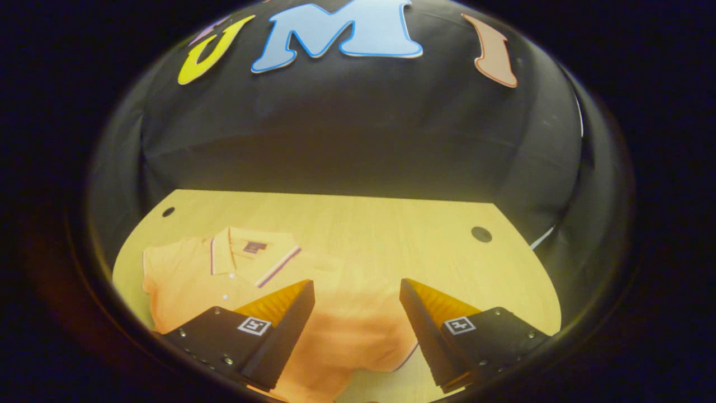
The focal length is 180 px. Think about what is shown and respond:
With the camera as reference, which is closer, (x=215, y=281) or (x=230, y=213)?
(x=215, y=281)

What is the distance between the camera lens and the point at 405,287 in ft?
0.442

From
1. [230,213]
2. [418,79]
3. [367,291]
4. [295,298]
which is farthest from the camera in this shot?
[230,213]

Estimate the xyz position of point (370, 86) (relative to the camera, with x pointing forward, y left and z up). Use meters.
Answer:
(0.274, -0.021, 0.261)

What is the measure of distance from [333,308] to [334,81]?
16.85 inches

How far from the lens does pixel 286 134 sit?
1.108 feet

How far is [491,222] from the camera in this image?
36.1 centimetres

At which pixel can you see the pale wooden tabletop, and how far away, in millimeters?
(391, 234), 326 millimeters

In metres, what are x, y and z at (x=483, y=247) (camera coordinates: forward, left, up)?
(0.289, -0.250, -0.095)

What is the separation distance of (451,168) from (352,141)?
0.814 feet

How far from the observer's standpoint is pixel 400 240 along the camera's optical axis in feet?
1.024

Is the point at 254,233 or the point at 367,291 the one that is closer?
the point at 367,291

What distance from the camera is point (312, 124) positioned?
32.6 cm

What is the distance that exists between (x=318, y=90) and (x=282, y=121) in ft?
0.350

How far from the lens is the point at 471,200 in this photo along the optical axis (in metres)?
0.450

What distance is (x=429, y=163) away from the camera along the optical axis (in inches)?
15.15

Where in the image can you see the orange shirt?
(335, 314)

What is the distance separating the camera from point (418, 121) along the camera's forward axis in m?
0.321

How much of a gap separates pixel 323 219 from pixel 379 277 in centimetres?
17.6
